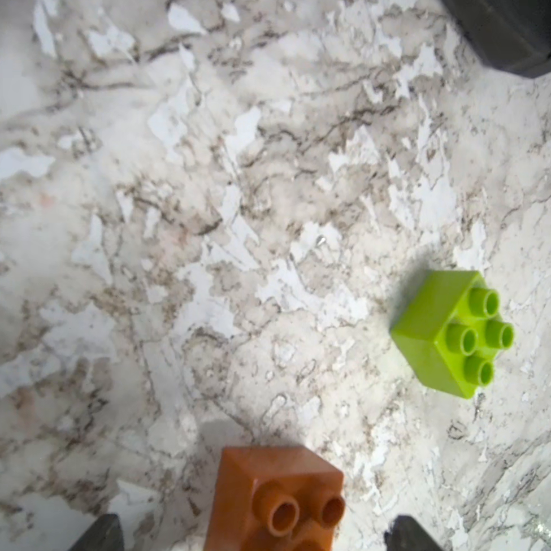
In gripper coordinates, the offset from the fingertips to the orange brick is 7 millimetres right, 6 millimetres up and 2 millimetres forward.
